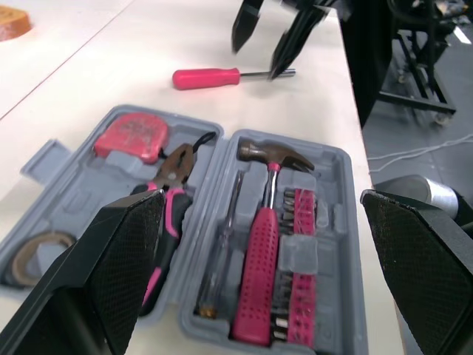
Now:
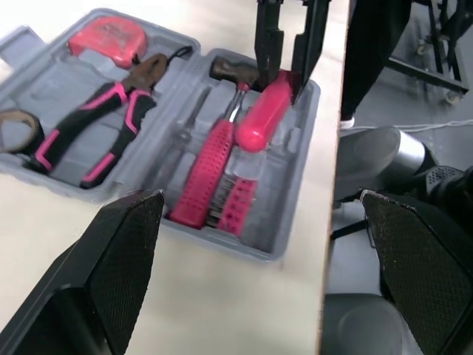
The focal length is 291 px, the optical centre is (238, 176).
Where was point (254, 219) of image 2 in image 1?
[321, 320]
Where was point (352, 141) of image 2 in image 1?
hidden
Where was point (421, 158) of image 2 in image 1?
[456, 204]
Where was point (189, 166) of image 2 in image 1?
[240, 268]
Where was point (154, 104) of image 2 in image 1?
[191, 201]
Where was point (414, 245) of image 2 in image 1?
on the gripper
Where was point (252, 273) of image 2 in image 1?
out of view
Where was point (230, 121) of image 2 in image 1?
[271, 208]
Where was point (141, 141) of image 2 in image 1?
[188, 248]
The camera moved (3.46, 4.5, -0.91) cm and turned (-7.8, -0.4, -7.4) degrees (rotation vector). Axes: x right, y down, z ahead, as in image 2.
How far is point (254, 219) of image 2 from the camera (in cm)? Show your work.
Same point in image 1: (321, 320)
Lens distortion: small
Without the rotation = (321, 320) rotated by (7.8, 0.4, 7.4) degrees = (303, 283)
Disparity in y = 283 − 219 = 64 px
Pixels from centre = 283 − 176 = 107 px
Depth = (focal length × move down − pixels from centre × move ahead) / disparity = (291 × 4.5 − 107 × (-0.91)) / 64 = (1309.5 − (-97.37)) / 64 = 1406.87 / 64 = 22.0 cm
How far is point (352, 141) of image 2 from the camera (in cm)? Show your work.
Same point in image 1: hidden, so can't triangulate
Depth ≈ 41.1 cm
